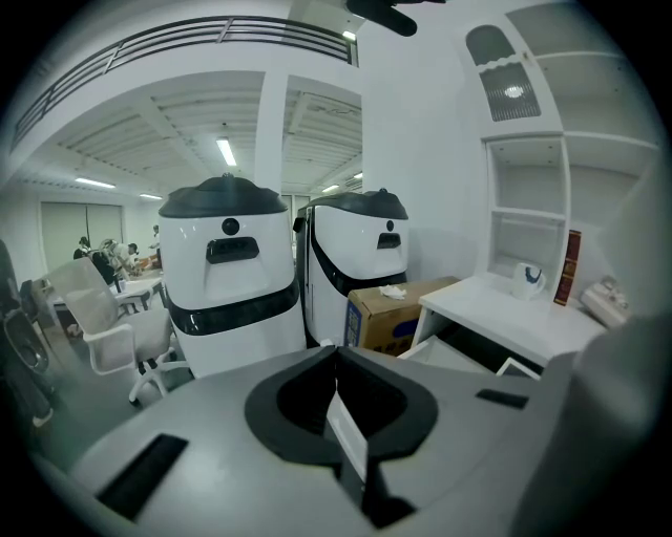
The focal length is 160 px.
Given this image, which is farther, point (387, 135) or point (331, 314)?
point (387, 135)

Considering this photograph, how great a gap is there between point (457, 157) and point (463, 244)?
19.48 inches

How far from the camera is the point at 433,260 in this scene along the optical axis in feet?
2.999

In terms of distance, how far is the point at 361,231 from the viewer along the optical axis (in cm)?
68.2

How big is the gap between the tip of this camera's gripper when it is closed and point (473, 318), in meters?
0.292

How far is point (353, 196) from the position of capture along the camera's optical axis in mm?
699

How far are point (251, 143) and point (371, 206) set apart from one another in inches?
132.55

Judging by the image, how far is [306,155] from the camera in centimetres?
329.3

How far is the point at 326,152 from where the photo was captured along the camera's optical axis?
3.189 m

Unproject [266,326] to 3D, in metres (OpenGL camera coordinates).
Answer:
(-0.273, -0.231, -0.577)

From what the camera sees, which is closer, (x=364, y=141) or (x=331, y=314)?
(x=331, y=314)

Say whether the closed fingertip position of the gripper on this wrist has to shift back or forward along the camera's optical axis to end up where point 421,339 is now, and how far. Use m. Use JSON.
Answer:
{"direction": "forward", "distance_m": 0.265}

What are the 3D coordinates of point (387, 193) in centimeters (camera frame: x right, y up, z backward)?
(26.5, 38.0, -73.9)

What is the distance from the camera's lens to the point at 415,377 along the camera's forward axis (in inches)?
2.48

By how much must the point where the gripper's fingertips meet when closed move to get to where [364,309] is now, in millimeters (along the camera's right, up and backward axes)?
(80, -72, -354)

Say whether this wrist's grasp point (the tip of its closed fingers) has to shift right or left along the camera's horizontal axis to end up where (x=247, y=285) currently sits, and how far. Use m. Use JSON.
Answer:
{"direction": "left", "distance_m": 0.322}

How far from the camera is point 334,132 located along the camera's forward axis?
7.702ft

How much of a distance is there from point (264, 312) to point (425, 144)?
4.356 feet

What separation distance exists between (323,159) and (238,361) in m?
4.424

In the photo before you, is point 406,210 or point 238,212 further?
point 406,210

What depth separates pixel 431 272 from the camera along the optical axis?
934mm

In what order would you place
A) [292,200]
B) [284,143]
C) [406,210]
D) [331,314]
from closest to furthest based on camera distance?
1. [331,314]
2. [406,210]
3. [284,143]
4. [292,200]

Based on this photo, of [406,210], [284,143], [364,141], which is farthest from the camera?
[284,143]

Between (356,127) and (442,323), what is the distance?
10.295 ft

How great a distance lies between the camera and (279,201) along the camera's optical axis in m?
0.596

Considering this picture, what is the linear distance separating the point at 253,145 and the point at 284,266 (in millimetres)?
3487

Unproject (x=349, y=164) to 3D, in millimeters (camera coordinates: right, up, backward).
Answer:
(356, 2731, -3709)
